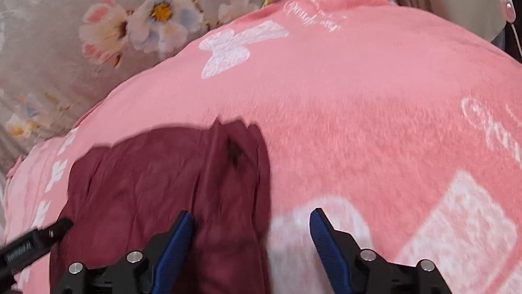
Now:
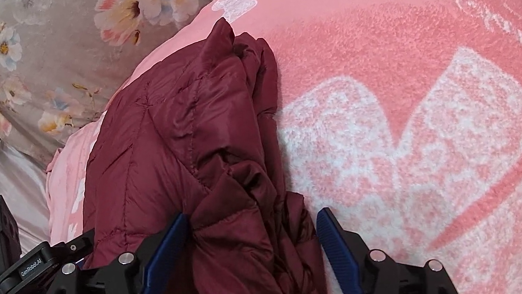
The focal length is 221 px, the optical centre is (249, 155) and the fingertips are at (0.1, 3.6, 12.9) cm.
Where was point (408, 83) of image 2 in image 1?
[403, 218]
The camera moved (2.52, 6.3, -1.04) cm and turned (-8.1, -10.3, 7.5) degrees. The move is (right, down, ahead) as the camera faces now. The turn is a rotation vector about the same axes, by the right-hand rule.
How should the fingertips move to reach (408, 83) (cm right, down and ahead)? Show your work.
In image 1: (403, 218)
Lens distortion: too large to triangulate
Estimated depth ≈ 11.9 cm
Right of the camera ≈ 11.0 cm
Down from the camera ≈ -5.0 cm
From the fingertips = (right, down, depth) - fingertips = (11.0, -5.0, 11.9) - (0.1, 3.6, 12.9) = (10.9, -8.6, -1.0) cm
Would the fingertips close on that exact spot? no
